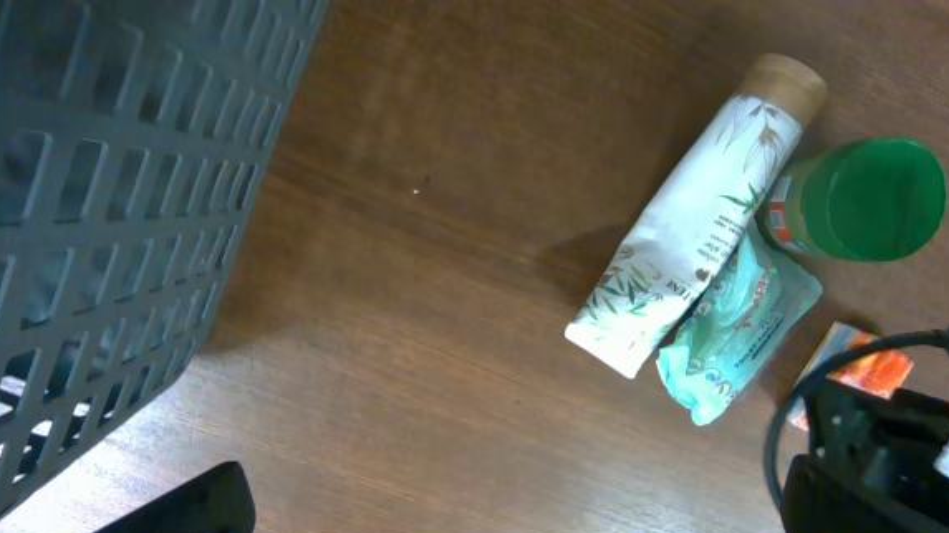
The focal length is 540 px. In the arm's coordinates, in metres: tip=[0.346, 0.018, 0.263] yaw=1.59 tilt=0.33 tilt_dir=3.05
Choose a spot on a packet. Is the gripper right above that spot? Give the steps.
Packet: at (761, 295)
Going straight down, the gripper lands at: (505, 298)
Error right in the picture ≈ 0.154 m
Error up in the picture ≈ 0.008 m
Picture right, in the arm's axes = (cos(yaw), sin(yaw)) = (cos(1.59), sin(1.59)) = (-0.019, 1.000)
Picture up, in the arm's axes = (-sin(yaw), cos(yaw)) = (-1.000, -0.019)
Move = error right · picture right + error up · picture up = 0.154 · (-0.019, 1.000) + 0.008 · (-1.000, -0.019) = (-0.011, 0.154) m
New position = tip + move = (0.346, 0.018) + (-0.011, 0.154) = (0.335, 0.172) m
Length of the move = √((-0.011)² + 0.154²) = 0.154 m
Lined up (within 0.02 m)? 0.154 ≥ 0.02, so no
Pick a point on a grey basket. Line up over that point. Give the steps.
Grey basket: at (143, 85)
Going straight down, the gripper lands at: (505, 298)
Error right in the picture ≈ -0.121 m
Error up in the picture ≈ 0.092 m
Picture right, in the arm's axes = (cos(yaw), sin(yaw)) = (cos(1.59), sin(1.59)) = (-0.019, 1.000)
Picture up, in the arm's axes = (-sin(yaw), cos(yaw)) = (-1.000, -0.019)
Move = error right · picture right + error up · picture up = -0.121 · (-0.019, 1.000) + 0.092 · (-1.000, -0.019) = (-0.090, -0.123) m
New position = tip + move = (0.346, 0.018) + (-0.090, -0.123) = (0.256, -0.105) m
Length of the move = √((-0.090)² + (-0.123)²) = 0.152 m
Lined up before the move (within 0.02 m)? 0.152 ≥ 0.02, so no
